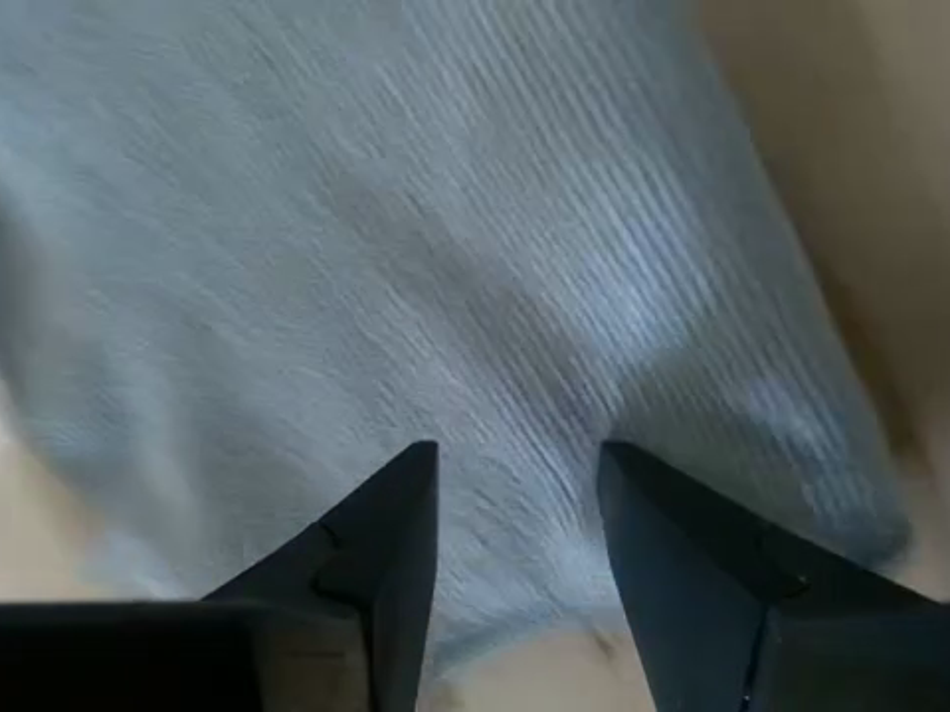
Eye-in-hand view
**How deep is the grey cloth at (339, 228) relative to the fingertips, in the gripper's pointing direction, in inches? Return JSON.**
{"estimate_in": 0.9}

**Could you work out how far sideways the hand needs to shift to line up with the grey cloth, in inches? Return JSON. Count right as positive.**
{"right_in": -1.4}

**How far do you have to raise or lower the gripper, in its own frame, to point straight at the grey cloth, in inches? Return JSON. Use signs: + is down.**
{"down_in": -1.5}

